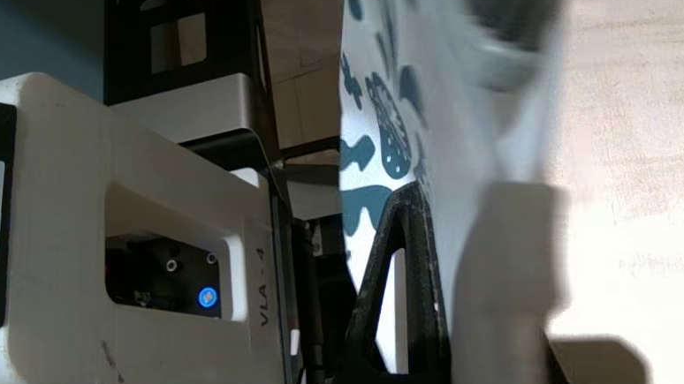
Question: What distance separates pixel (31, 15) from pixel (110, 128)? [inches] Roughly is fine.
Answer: Approximately 36 inches.

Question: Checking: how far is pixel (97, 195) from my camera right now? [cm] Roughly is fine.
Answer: Approximately 28 centimetres.

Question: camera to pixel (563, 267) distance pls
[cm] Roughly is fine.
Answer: Approximately 23 centimetres.

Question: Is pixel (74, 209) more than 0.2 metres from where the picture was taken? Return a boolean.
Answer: True

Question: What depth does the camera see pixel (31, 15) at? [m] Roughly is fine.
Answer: Approximately 1.06 metres.

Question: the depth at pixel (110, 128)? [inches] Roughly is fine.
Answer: Approximately 12 inches.

